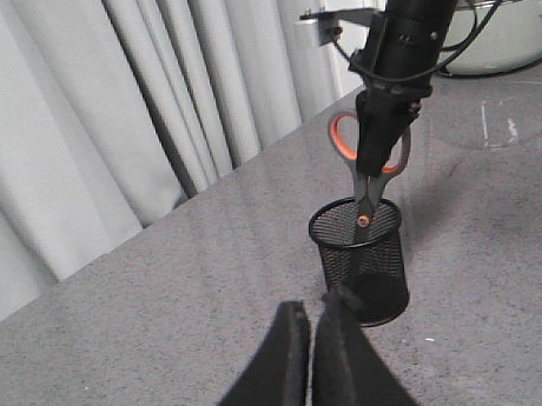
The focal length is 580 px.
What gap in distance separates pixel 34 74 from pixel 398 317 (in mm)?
479

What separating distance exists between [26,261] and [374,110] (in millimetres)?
477

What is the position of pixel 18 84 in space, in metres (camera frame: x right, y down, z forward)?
(-0.278, -0.132, 0.664)

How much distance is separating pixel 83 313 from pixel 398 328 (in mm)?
361

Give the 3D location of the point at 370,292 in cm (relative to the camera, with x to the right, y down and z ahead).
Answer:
(9.6, 8.6, 55.7)

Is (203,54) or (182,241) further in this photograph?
(203,54)

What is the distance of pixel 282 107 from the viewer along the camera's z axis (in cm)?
104.2

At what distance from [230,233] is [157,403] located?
27.5 centimetres

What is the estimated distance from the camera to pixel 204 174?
0.92 metres

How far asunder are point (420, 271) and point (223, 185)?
0.39m

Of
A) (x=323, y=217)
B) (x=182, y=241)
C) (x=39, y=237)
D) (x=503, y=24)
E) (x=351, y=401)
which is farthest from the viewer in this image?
(x=503, y=24)

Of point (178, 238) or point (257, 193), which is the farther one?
point (257, 193)

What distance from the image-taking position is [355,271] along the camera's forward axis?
54.0 cm

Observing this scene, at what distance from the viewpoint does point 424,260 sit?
2.061ft

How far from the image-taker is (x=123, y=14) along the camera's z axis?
764 mm

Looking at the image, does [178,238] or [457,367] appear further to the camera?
[178,238]

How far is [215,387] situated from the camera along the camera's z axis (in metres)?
0.54

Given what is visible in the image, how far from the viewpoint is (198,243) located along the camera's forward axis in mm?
770

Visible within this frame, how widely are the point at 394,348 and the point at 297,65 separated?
67.3 cm

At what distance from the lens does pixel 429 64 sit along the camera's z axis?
0.46 meters

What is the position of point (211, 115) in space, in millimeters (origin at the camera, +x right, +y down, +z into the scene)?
(-94, -139, 928)

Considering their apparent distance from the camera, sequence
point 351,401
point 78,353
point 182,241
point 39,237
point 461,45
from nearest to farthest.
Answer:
1. point 351,401
2. point 461,45
3. point 78,353
4. point 39,237
5. point 182,241

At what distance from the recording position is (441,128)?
90.3 centimetres
